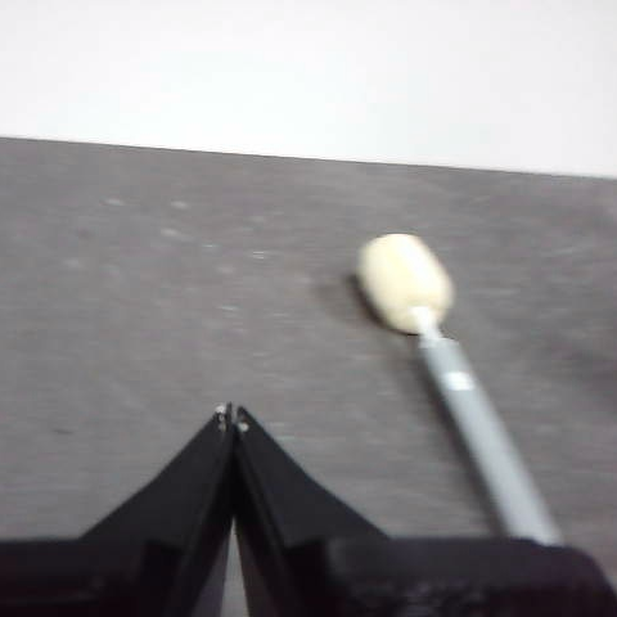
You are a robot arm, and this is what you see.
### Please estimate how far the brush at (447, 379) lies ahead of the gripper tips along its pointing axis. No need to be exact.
approx. 21 cm

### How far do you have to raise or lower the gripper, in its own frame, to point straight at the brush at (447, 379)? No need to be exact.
down 10 cm

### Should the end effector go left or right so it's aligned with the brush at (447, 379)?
right

